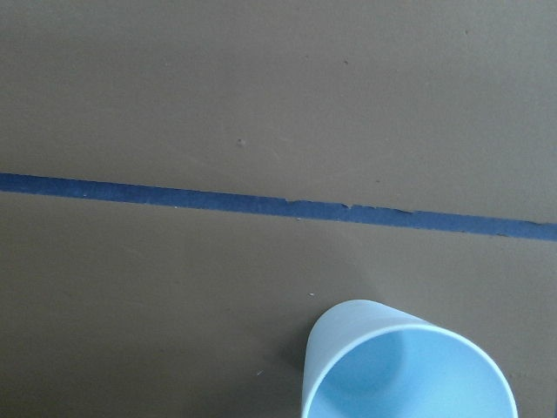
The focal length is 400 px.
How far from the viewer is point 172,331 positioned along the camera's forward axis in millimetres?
221

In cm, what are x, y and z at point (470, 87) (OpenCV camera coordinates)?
(10.5, -6.8, 22.1)

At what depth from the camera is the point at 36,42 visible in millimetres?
213

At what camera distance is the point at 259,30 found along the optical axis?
21.7 cm

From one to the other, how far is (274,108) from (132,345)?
15.0cm

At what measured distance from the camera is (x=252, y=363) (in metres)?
0.223

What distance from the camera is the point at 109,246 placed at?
218 mm

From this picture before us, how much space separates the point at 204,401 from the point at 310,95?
0.177 meters

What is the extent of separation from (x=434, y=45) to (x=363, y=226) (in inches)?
4.17

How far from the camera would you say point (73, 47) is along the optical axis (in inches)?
8.43

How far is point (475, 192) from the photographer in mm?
223

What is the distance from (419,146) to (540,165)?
7.0 centimetres

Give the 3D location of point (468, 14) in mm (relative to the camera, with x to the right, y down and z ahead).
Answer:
(104, -107, 220)

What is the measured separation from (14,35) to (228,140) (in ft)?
0.413

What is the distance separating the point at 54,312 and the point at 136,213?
0.228 feet

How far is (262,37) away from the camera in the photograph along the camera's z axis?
21.7 cm

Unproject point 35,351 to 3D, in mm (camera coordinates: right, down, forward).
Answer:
(-132, 76, 219)

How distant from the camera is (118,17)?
8.44 inches
